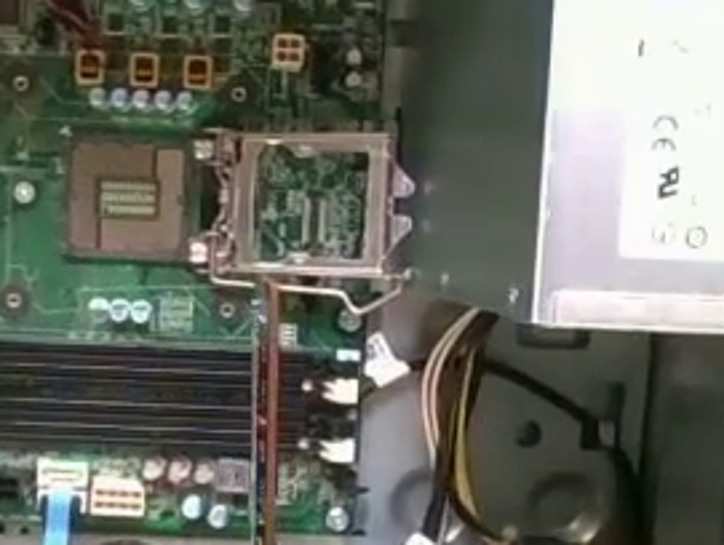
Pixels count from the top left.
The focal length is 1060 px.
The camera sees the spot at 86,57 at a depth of 35.3 cm.
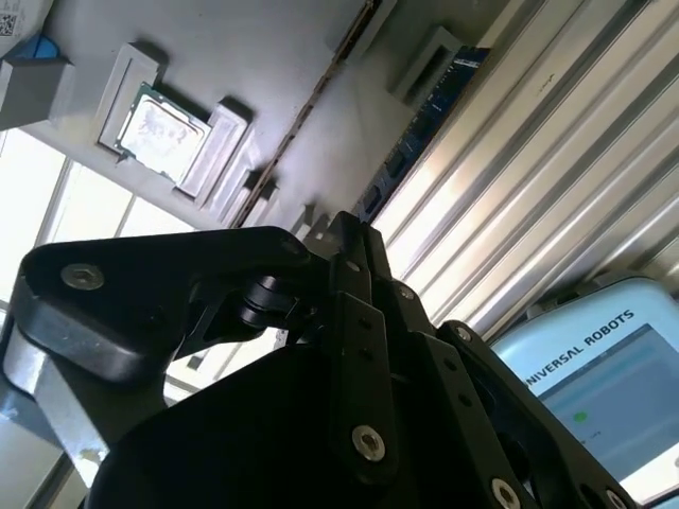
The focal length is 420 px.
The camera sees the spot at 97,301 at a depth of 7.0 cm.
